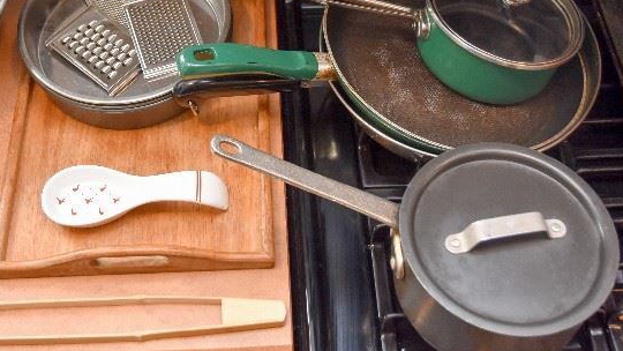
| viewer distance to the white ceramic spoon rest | 117.8 cm |
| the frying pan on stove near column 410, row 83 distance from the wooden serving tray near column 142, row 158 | 30.0 cm |
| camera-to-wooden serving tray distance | 122.9 cm |
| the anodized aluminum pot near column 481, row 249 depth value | 103.7 cm |
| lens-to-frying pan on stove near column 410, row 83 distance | 122.4 cm |
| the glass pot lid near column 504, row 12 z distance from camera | 124.7 cm |
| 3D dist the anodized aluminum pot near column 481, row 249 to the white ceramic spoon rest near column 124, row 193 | 37.2 cm |
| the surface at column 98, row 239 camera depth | 116.8 cm |
